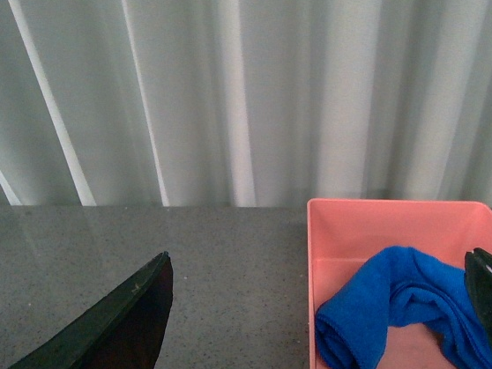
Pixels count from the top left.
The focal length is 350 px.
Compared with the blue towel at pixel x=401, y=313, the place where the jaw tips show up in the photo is higher.
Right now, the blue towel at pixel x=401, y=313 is 0.38 meters from the gripper tips.
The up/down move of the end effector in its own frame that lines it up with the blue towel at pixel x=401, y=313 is 0.29 meters down.
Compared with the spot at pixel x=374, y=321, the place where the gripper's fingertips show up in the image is higher.
